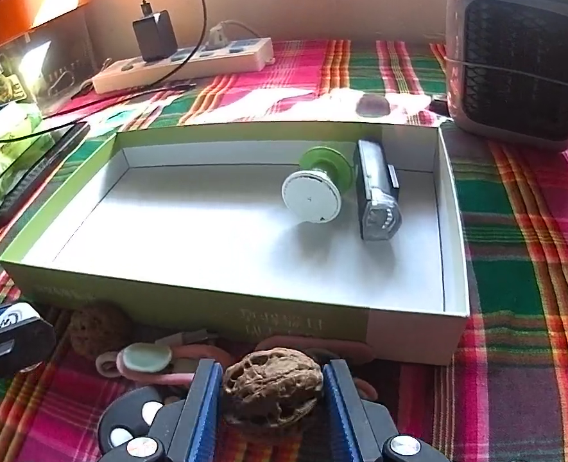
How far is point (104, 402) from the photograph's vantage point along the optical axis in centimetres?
15.5

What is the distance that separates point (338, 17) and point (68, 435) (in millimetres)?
589

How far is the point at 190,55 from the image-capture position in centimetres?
44.7

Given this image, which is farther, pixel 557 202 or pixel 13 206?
pixel 13 206

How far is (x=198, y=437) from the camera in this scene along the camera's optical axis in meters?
0.078

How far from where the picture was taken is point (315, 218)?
0.219 meters

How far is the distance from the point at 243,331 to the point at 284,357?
0.169ft

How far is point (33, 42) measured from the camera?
472 millimetres

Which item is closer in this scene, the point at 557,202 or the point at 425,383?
the point at 425,383

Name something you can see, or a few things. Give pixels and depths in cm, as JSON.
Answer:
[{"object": "walnut", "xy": [273, 394], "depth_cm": 10.0}]

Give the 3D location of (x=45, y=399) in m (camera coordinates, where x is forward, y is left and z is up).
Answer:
(0.157, 0.119, -0.081)

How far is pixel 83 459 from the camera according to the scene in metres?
0.133

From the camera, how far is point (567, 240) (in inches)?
7.60

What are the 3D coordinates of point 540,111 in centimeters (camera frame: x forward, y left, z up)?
(23.6, -18.8, 9.2)

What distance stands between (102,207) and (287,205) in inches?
5.66

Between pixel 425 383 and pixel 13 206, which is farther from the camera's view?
pixel 13 206

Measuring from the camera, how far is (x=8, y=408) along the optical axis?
6.05 inches

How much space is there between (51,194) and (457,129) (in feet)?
1.148
